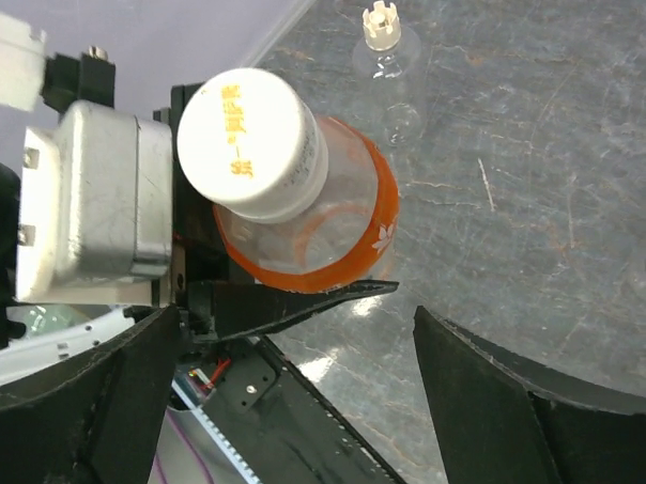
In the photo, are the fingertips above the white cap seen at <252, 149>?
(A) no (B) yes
A

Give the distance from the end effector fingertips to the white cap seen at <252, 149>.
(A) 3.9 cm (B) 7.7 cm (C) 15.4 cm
B

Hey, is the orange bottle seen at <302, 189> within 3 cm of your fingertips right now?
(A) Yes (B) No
B

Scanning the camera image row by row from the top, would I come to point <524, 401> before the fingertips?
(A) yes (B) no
B

